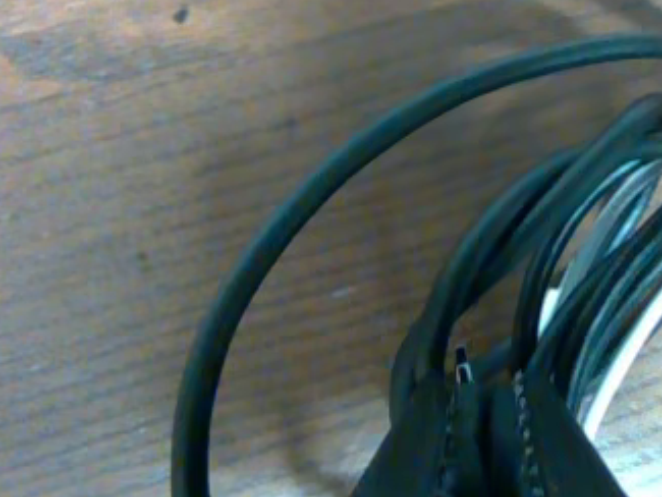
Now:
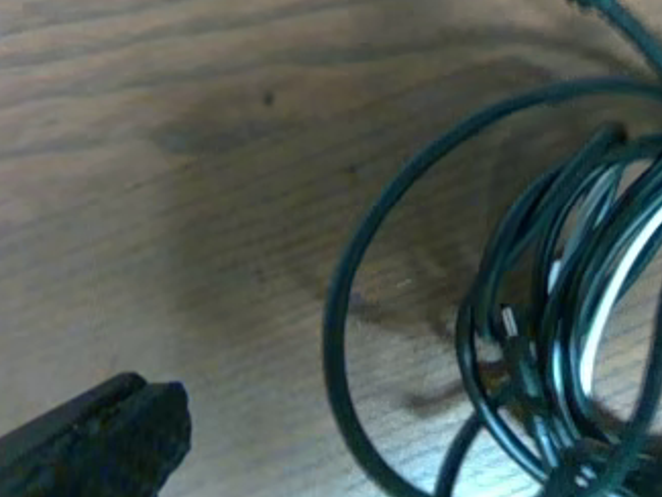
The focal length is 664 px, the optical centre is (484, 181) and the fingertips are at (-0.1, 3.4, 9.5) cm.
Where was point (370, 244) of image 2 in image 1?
[299, 235]
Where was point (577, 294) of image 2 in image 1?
[583, 341]
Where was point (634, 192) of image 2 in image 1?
out of view
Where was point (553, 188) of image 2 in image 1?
[562, 181]
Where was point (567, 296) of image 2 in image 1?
[566, 342]
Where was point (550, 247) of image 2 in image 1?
[549, 266]
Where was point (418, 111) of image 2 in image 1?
[390, 55]
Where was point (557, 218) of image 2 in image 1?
[563, 226]
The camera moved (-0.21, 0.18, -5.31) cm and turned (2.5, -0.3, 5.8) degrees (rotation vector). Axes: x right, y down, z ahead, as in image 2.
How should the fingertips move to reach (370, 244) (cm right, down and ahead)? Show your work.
Match in image 1: (299, 235)
Lens distortion: small
Without the rotation = (299, 235) rotated by (-2.5, 0.3, -5.8) degrees = (310, 282)
Shift in x = 310 − 370 = -60 px
Pixels from centre = 310 − 484 = -174 px
Depth = (focal length × move right − pixels from centre × move ahead) / shift = (664 × (-0.21) − (-174) × (-5.31)) / (-60) = (-139.44 − 923.94) / (-60) = -1063.38 / (-60) = 17.7 cm
Right of the camera = (x − centre x) × depth / focal length = (370 − 484) × 17.7 / 664 = -3.0 cm
Down from the camera = (y − centre y) × depth / focal length = (244 − 181) × 17.7 / 664 = 1.7 cm
Offset = (right, down, depth) − fingertips = (-3.0, 1.7, 17.7) − (-0.1, 3.4, 9.5) = (-2.9, -1.7, 8.2) cm
Between the fingers? no
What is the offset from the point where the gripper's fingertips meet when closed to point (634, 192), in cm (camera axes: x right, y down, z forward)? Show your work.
Match in image 1: out of view, so can't triangulate
Depth ≈ 17.8 cm
Right of the camera = (x − centre x) × depth / focal length = (634 − 484) × 17.8 / 664 = 4.0 cm
Down from the camera = (y − centre y) × depth / focal length = (192 − 181) × 17.8 / 664 = 0.3 cm
Offset = (right, down, depth) − fingertips = (4.0, 0.3, 17.8) − (-0.1, 3.4, 9.5) = (4.1, -3.1, 8.3) cm
Between the fingers? no
